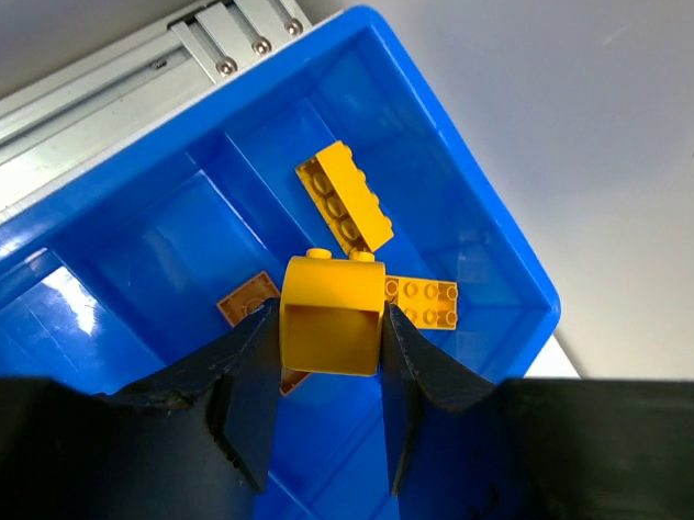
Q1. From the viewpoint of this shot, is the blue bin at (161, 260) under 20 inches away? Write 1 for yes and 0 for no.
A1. 1

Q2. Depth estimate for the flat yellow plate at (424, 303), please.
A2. 11.0 inches

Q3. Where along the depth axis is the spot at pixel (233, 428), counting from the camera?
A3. 3.2 inches

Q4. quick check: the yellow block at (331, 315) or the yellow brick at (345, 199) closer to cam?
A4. The yellow block

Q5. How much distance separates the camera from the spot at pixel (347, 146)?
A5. 9.7 inches

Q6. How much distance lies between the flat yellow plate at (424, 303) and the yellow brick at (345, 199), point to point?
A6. 3.5 inches

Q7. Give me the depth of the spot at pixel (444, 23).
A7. 9.9 inches

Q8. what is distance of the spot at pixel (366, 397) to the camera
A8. 10.7 inches

